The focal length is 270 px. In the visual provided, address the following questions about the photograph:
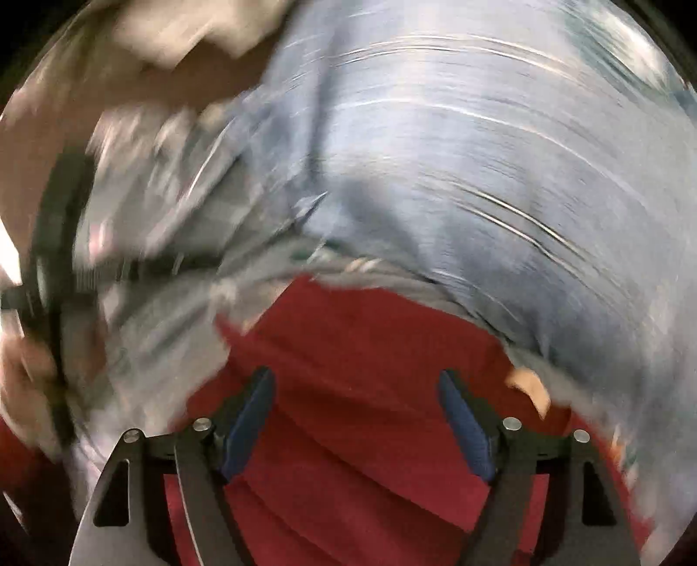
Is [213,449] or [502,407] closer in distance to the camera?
[213,449]

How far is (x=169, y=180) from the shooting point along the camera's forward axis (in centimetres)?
27.8

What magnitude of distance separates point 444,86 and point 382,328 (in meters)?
0.226

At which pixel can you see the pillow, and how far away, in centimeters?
(479, 174), 18.6 centimeters

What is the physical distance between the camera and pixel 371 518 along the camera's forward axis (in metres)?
0.109

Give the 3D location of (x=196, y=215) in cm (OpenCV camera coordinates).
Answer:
(-19.2, -9.5, 27.7)

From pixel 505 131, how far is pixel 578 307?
151 mm

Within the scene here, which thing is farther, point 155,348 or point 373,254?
point 373,254

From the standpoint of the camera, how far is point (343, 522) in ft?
0.349

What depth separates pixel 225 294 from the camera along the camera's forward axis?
9.60 inches

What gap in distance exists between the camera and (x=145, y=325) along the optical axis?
0.219m

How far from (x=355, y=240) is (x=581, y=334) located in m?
0.264

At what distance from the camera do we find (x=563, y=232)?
0.151 meters

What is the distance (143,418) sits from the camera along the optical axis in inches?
6.25

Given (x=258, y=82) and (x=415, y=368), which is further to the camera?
(x=258, y=82)

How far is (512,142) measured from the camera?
15.8 centimetres

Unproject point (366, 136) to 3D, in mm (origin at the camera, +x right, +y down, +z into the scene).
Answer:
(14, -168, 253)

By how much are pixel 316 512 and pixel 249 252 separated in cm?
28.2

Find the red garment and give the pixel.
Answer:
(349, 436)
